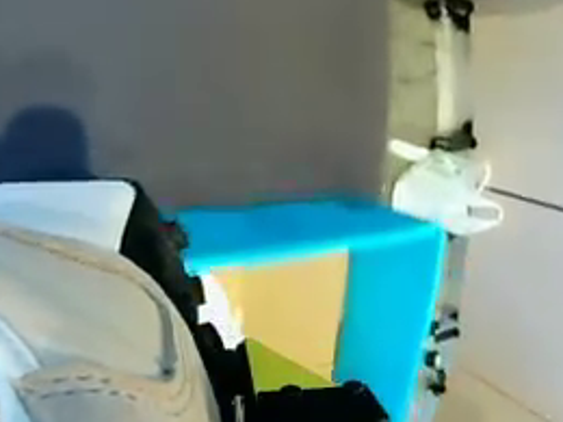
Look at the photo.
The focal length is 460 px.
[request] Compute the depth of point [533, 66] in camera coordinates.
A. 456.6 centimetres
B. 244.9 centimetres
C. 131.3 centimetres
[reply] C
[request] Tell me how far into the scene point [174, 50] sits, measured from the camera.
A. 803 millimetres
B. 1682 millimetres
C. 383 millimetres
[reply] C
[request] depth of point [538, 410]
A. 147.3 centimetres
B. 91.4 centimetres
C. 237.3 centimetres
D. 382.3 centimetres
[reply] A
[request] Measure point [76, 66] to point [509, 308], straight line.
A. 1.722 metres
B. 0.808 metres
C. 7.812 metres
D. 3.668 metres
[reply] A
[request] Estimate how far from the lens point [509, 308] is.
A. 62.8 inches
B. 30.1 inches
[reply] A
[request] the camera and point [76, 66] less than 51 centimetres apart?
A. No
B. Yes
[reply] B
